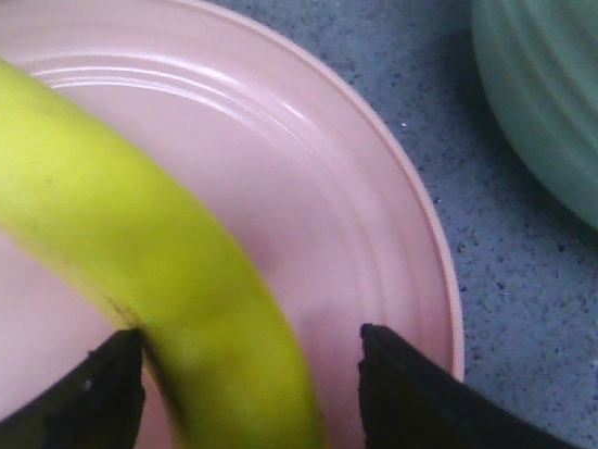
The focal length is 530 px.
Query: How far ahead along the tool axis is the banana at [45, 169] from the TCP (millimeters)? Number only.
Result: 23
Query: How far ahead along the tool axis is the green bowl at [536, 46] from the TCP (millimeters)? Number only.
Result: 45
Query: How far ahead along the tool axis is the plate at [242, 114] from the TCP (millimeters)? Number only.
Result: 90
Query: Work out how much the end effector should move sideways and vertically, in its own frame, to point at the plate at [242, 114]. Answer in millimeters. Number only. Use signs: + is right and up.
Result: -1, 47
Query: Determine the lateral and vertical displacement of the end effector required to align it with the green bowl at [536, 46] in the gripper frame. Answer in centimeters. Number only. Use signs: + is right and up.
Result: 7.2, 6.9
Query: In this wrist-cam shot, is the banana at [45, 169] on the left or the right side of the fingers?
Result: left
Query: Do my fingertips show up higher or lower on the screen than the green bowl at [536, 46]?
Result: lower
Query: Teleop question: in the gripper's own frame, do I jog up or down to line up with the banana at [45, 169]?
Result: up
